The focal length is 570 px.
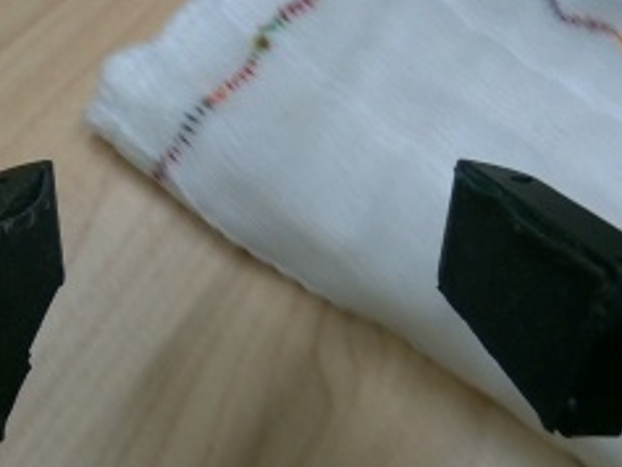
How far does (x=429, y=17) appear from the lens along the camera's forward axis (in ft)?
0.541

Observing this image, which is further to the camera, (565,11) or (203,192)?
(565,11)

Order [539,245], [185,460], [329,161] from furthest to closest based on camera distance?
1. [329,161]
2. [185,460]
3. [539,245]

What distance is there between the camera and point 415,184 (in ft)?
0.459

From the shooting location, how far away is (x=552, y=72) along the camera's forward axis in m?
0.159

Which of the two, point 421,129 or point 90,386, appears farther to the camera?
point 421,129

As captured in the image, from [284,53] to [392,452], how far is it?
103 millimetres

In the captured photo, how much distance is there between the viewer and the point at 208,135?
0.142 metres

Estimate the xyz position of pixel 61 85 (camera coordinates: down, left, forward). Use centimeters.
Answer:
(-4.3, 7.2, 15.4)

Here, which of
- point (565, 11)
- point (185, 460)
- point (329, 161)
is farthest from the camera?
point (565, 11)

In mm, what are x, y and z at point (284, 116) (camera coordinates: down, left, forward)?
(-30, 7, 146)

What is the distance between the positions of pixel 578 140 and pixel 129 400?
12.4cm

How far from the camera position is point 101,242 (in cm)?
13.7

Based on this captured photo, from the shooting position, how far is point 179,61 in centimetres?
15.4

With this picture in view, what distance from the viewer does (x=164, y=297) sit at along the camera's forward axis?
134 millimetres

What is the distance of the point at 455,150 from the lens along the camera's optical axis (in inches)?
5.65

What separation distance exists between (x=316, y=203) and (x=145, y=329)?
0.165 feet

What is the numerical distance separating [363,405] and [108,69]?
10.8 centimetres

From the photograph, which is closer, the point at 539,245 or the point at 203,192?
the point at 539,245

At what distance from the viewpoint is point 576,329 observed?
0.263 feet

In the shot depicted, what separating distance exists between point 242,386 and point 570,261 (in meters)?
0.075

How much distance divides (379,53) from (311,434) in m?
0.098

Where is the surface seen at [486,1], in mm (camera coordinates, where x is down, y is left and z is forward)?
(-66, -49, 169)
